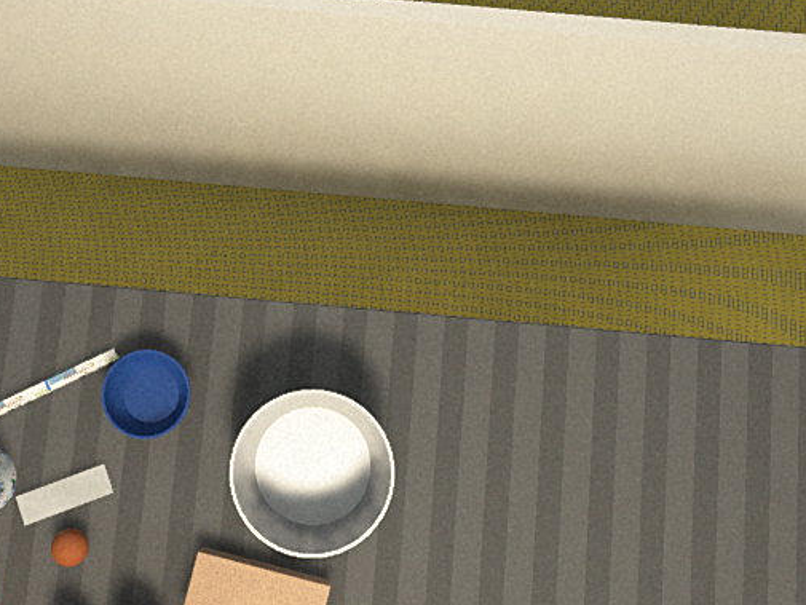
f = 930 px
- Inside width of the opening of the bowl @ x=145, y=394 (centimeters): 9.0
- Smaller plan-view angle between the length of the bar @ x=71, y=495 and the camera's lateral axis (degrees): 21
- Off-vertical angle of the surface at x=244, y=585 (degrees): 90
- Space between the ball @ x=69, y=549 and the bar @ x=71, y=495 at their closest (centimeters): 2.1
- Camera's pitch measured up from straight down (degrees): 8
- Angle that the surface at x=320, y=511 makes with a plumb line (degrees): 90
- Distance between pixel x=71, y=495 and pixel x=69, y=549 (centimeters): 6.3
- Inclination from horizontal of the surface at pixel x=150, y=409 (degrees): 0
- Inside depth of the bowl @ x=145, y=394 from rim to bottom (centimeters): 3.2
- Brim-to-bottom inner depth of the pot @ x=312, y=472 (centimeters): 10.7
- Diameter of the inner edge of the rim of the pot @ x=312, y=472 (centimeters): 15.8
